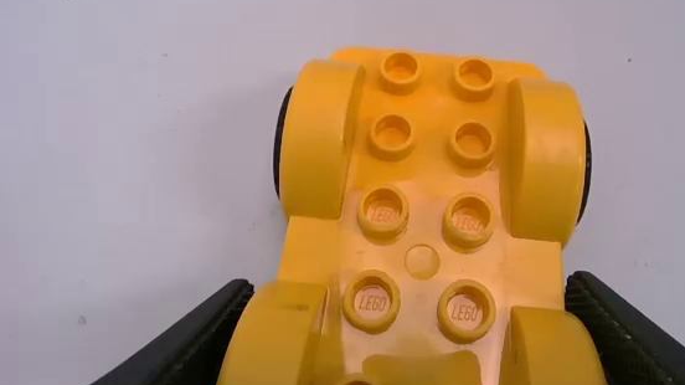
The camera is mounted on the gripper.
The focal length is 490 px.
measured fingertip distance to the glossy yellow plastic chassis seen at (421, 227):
0.8 inches.
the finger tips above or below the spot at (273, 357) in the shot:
Above.
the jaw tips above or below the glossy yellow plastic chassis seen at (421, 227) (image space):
Below.
